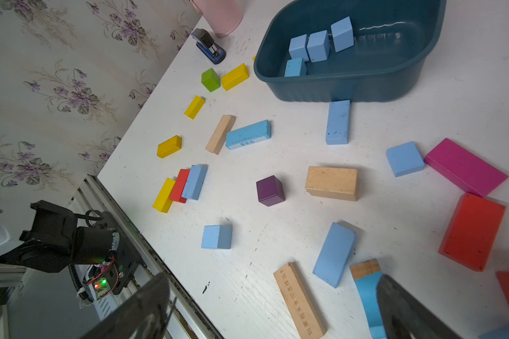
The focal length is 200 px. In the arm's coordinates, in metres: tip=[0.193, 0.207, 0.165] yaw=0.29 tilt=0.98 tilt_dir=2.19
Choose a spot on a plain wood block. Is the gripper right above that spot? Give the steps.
Plain wood block: at (308, 323)
Spot straight below the gripper: (330, 279)
Gap right in the picture ≈ -0.028 m
Gap up in the picture ≈ -0.041 m
Picture right, in the arm's axes = (cos(yaw), sin(yaw)) = (cos(0.29), sin(0.29)) = (0.958, 0.286)
Picture up, in the arm's axes = (-sin(yaw), cos(yaw)) = (-0.286, 0.958)
Move = gap right * picture right + gap up * picture up = -0.028 * (0.958, 0.286) + (-0.041) * (-0.286, 0.958) = (-0.015, -0.047) m
New position = tip + move = (0.193, 0.207) + (-0.015, -0.047) = (0.178, 0.160) m
Length of the move = sqrt((-0.015)^2 + (-0.047)^2) = 0.049 m
Lined up (within 0.02 m)? 0.049 >= 0.02, so no
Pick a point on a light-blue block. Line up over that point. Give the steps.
Light-blue block: at (329, 264)
Spot straight below the gripper: (330, 279)
Gap right in the picture ≈ 0.001 m
Gap up in the picture ≈ 0.014 m
Picture right, in the arm's axes = (cos(yaw), sin(yaw)) = (cos(0.29), sin(0.29)) = (0.958, 0.286)
Picture up, in the arm's axes = (-sin(yaw), cos(yaw)) = (-0.286, 0.958)
Move = gap right * picture right + gap up * picture up = 0.001 * (0.958, 0.286) + 0.014 * (-0.286, 0.958) = (-0.003, 0.014) m
New position = tip + move = (0.193, 0.207) + (-0.003, 0.014) = (0.190, 0.221) m
Length of the move = sqrt((-0.003)^2 + 0.014^2) = 0.014 m
Lined up before the move (within 0.02 m)? 0.014 < 0.02, so yes
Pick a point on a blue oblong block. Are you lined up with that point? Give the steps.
Blue oblong block: at (256, 133)
Spot straight below the gripper: (330, 279)
Gap right in the picture ≈ -0.103 m
Gap up in the picture ≈ 0.208 m
Picture right, in the arm's axes = (cos(yaw), sin(yaw)) = (cos(0.29), sin(0.29)) = (0.958, 0.286)
Picture up, in the arm's axes = (-sin(yaw), cos(yaw)) = (-0.286, 0.958)
Move = gap right * picture right + gap up * picture up = -0.103 * (0.958, 0.286) + 0.208 * (-0.286, 0.958) = (-0.158, 0.170) m
New position = tip + move = (0.193, 0.207) + (-0.158, 0.170) = (0.035, 0.377) m
Length of the move = sqrt((-0.158)^2 + 0.170^2) = 0.232 m
Lined up (within 0.02 m)? 0.232 >= 0.02, so no
